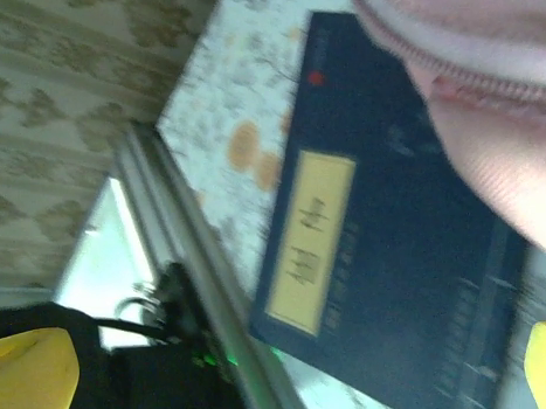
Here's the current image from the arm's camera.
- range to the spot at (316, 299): 0.236 m
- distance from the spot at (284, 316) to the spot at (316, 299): 0.022 m
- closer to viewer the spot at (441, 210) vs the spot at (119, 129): The spot at (441, 210)
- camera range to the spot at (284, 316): 0.247 m
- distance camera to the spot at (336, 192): 0.235 m
